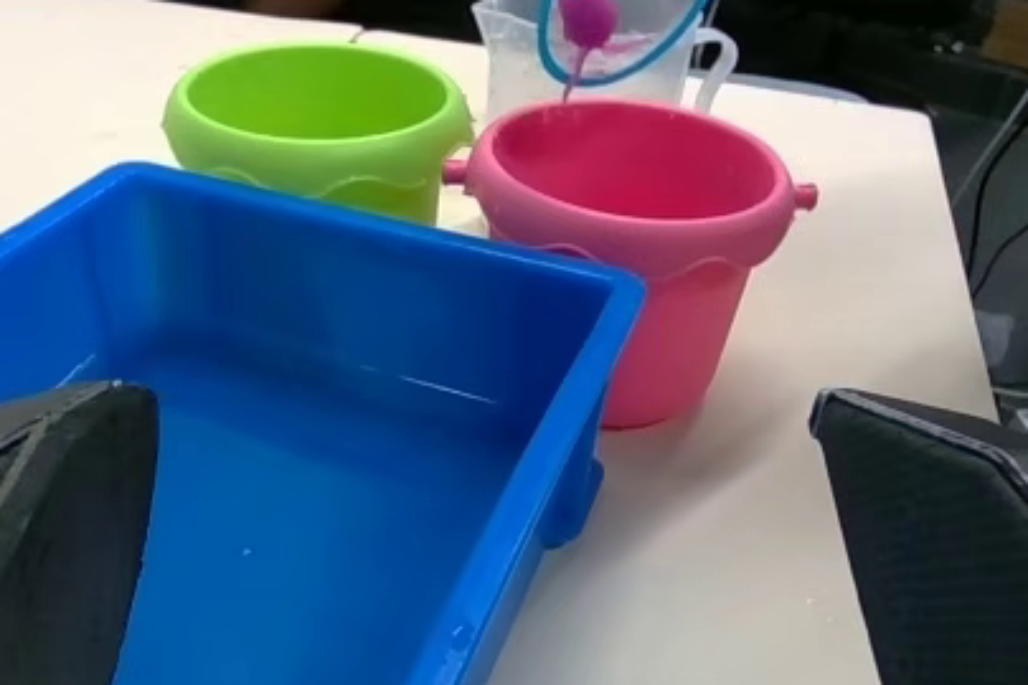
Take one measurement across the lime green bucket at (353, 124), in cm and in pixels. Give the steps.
Real span ≈ 10.9 cm
Opposite edges: (176, 86), (456, 147)
Span in the image = √((456 - 176)² + (147 - 86)²) = 287 px
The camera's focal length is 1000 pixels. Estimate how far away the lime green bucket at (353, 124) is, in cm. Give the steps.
Depth = focal length · real span / span in the image = 1000 · 10.9 / 287 = 38.0 cm
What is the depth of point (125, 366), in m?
0.359
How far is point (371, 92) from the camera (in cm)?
41.6
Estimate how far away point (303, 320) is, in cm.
34.7
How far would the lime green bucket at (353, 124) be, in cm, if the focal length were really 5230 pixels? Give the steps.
Depth = focal length · real span / span in the image = 5230 · 10.9 / 287 = 198.6 cm
